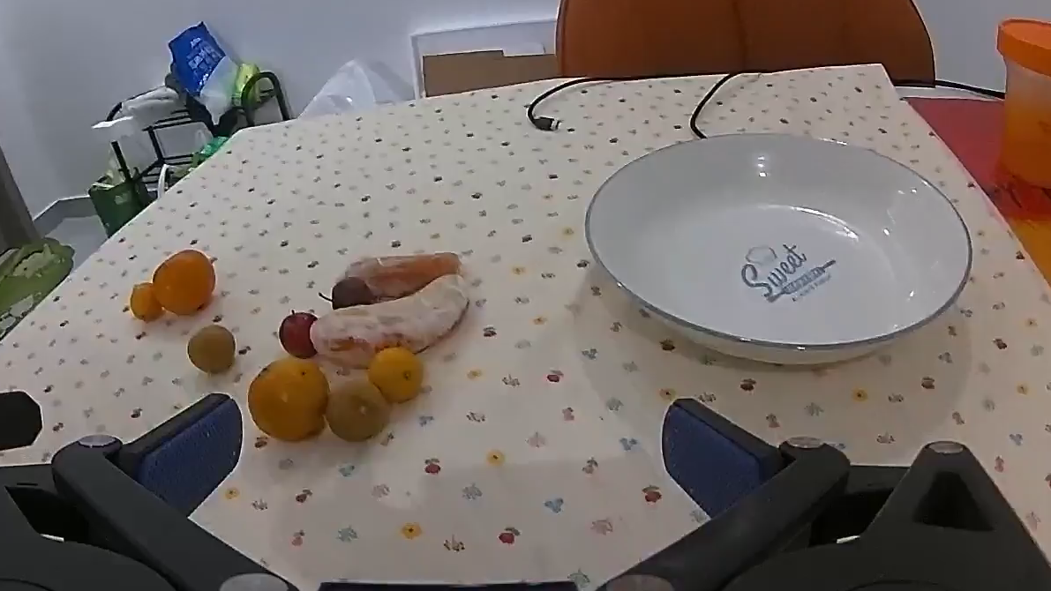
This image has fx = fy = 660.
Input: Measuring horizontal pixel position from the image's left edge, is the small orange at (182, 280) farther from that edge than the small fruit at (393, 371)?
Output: No.
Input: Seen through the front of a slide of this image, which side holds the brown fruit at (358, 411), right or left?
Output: Left.
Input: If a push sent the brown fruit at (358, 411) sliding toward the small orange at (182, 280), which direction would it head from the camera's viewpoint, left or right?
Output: Left.
